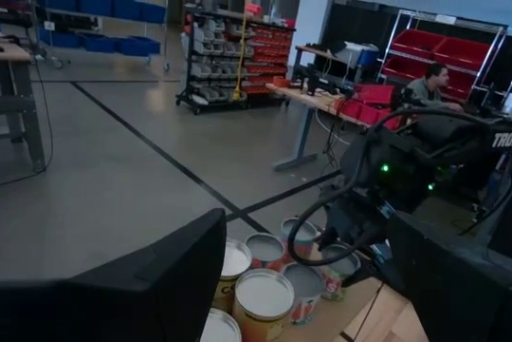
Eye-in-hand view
**Question:** If the image were spun half a turn in its own plane, would the carrot-label can @ x=238, y=255 lie to the right or left of the silver-topped can @ x=341, y=269?
**Answer:** Right

**Question:** Would an arrow drawn from the gripper pointing toward the carrot-label can @ x=238, y=255 aim to the right or left?
**Answer:** Left

